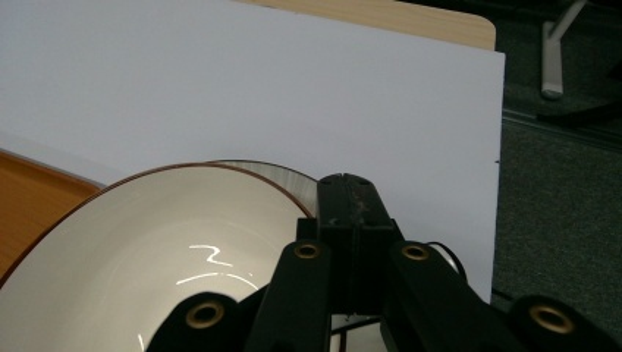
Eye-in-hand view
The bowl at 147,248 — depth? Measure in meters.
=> 0.139 meters.
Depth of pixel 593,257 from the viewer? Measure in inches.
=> 35.4 inches.
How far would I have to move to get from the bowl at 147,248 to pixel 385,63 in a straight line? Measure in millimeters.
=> 236 millimeters.
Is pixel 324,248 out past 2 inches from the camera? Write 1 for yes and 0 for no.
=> 1
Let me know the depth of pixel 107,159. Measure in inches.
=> 8.9 inches.
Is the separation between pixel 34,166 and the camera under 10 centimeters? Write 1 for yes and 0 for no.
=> 0
